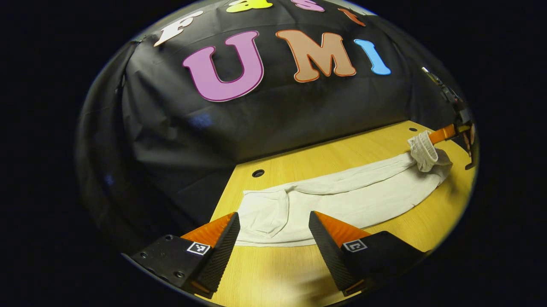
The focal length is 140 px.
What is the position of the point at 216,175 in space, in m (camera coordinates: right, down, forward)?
(-0.275, 0.103, 0.606)

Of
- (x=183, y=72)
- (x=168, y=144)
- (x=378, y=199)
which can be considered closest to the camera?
(x=378, y=199)

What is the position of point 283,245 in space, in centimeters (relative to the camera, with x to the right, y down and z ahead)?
(2.1, 20.9, 22.8)

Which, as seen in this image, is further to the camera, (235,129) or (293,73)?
(235,129)

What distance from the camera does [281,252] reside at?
0.702 ft

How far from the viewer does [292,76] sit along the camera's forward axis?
16.72 inches

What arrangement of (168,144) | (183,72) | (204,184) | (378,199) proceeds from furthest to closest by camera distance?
(204,184) → (168,144) → (183,72) → (378,199)

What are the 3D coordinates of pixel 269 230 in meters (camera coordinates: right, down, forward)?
(-0.011, 0.192, 0.270)

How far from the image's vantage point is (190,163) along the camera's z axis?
546mm

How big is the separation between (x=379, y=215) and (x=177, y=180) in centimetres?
78.3

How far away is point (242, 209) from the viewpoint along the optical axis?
0.369 m

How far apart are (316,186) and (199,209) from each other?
0.628 metres

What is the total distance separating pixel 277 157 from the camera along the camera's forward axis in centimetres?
62.8

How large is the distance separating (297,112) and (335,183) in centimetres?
33.9

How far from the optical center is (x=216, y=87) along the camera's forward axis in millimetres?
401

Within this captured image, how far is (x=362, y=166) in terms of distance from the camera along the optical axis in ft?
1.204

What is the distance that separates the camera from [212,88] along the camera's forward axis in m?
0.401

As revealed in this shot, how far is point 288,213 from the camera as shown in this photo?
0.305m

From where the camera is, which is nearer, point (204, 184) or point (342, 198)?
point (342, 198)

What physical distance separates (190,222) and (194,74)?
0.782 metres

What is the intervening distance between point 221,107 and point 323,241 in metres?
0.523

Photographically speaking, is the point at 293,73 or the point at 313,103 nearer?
the point at 293,73

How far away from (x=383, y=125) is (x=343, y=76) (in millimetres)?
407
